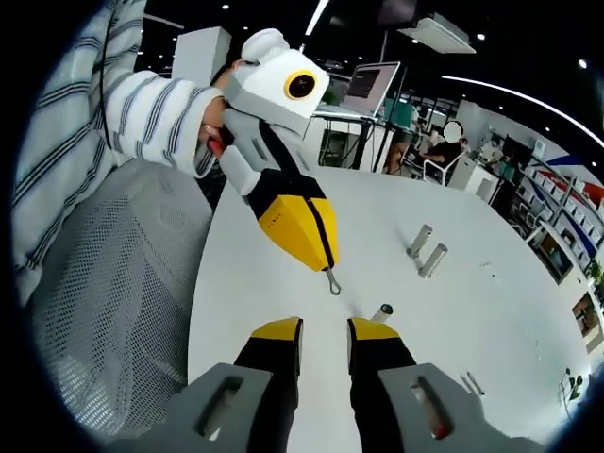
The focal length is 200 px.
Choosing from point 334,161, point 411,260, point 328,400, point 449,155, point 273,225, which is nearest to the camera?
point 273,225

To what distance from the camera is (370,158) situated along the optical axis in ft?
6.638

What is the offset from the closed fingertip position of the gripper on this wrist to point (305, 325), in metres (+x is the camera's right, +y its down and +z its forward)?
(-0.015, 0.047, 0.089)

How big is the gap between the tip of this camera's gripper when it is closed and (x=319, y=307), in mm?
117

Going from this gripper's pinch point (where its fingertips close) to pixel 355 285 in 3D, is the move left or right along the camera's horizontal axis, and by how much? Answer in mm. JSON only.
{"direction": "right", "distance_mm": 53}

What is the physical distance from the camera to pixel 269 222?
11.5 centimetres

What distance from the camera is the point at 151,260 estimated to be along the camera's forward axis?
7.84 inches

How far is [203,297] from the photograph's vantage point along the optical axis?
0.215 meters

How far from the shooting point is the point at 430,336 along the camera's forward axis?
213 millimetres

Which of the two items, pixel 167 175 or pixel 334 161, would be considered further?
pixel 334 161

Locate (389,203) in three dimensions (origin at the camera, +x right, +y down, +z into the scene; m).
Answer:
(0.192, -0.072, 0.490)

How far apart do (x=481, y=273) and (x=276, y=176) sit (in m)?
0.473

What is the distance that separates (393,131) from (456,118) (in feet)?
15.371

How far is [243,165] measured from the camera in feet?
0.361

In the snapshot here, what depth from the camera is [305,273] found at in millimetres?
277

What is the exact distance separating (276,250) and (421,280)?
0.241 meters

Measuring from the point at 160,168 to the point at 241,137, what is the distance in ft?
0.800

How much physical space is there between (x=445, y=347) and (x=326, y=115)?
0.663m

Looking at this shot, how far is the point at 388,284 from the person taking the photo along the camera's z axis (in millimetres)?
281

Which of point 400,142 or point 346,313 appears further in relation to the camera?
point 400,142

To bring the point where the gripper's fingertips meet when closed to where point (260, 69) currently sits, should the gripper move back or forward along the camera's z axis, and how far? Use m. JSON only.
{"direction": "back", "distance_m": 0.025}

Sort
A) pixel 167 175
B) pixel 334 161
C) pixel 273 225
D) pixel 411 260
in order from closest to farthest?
1. pixel 273 225
2. pixel 167 175
3. pixel 411 260
4. pixel 334 161

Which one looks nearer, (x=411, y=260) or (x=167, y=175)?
(x=167, y=175)

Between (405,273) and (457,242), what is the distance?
23.4cm

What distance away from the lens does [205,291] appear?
0.223 m

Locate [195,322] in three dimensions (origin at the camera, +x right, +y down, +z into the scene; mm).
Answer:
(-140, 107, 187)

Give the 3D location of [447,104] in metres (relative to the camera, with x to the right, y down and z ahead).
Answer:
(3.967, -3.797, 4.090)
